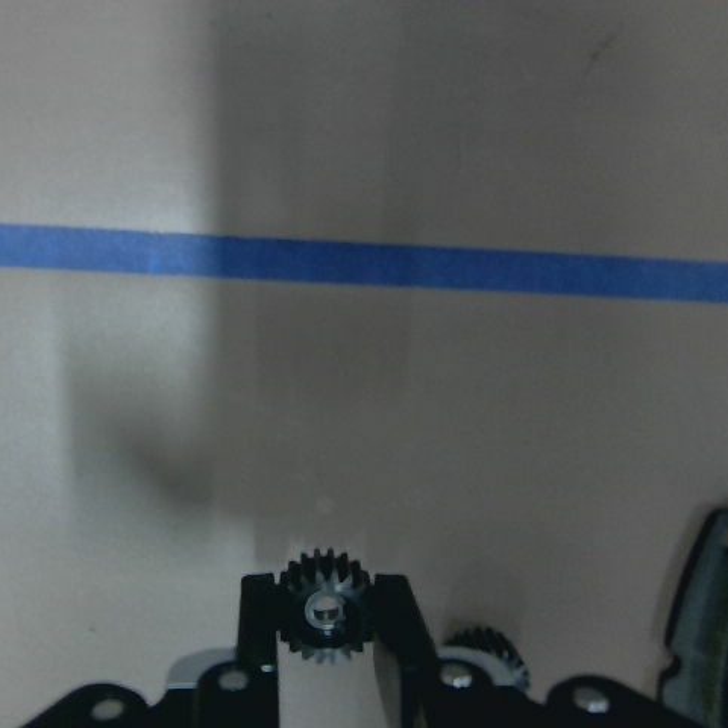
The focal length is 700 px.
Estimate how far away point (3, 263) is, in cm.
16.5
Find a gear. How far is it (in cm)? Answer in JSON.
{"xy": [328, 628], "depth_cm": 13.6}
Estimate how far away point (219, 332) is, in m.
0.17
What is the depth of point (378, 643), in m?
0.13
